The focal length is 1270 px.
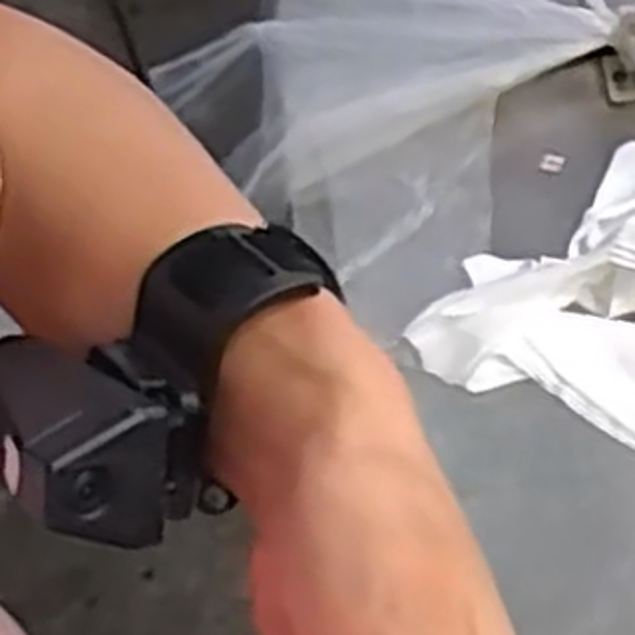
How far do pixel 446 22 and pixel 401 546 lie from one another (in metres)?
0.560

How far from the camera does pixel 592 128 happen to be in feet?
2.403

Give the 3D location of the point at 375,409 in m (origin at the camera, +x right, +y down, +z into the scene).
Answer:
(0.013, 0.021, 0.285)

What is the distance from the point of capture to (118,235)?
343 mm

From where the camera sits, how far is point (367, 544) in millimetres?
249

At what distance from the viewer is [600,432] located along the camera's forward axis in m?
0.604

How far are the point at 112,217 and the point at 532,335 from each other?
32.8 centimetres

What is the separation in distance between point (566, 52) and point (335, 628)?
553mm

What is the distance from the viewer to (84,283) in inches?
13.57

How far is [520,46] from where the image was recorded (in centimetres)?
73.2

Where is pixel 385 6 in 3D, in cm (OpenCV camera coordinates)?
(4.3, -18.7, 79.6)

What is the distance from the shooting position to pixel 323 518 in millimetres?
258

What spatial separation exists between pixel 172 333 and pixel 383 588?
103 millimetres

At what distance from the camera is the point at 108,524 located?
290 millimetres

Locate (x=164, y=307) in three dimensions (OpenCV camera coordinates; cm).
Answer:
(-3.7, -0.2, 32.2)

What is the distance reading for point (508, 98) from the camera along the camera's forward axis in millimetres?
738
